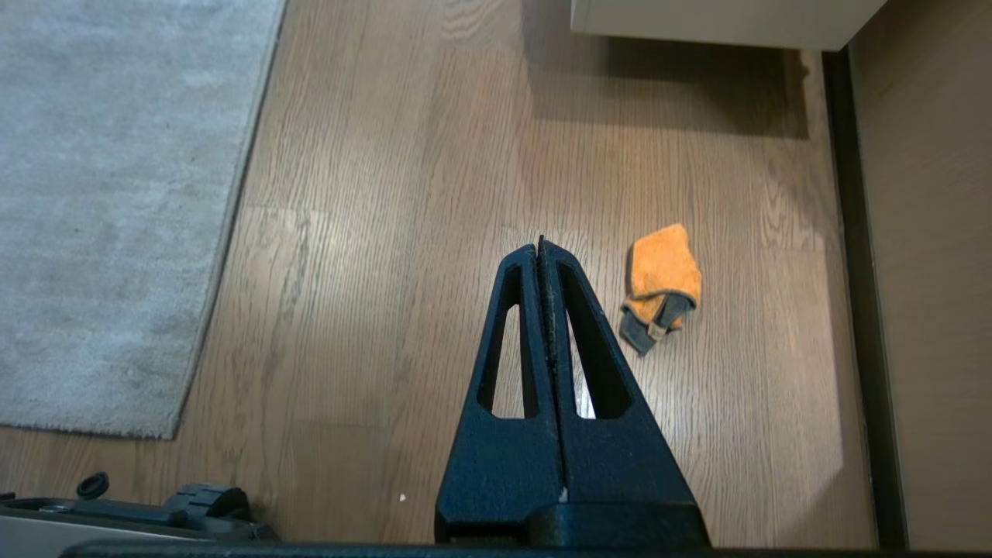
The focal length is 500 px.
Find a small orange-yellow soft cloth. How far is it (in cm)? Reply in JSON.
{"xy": [661, 280], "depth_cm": 66.0}
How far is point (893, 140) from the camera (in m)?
0.64
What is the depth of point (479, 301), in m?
0.69
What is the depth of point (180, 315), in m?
0.68
